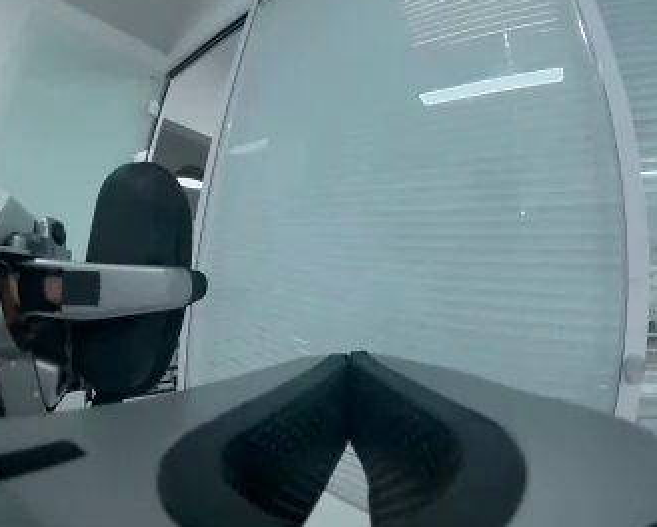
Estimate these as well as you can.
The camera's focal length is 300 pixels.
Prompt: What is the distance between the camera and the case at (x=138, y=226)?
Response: The depth is 18.5 centimeters.

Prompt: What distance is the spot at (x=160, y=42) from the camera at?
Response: I'd estimate 153.4 centimeters.

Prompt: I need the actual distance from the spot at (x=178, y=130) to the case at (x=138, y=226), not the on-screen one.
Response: approx 210.9 centimeters

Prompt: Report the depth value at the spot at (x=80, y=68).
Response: The spot at (x=80, y=68) sits about 120.9 centimeters away.

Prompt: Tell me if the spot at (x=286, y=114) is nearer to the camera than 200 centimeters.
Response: yes

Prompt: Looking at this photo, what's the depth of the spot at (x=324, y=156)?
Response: 70.0 centimeters, roughly.

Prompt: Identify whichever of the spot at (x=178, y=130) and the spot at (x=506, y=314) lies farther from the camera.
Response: I think the spot at (x=178, y=130).

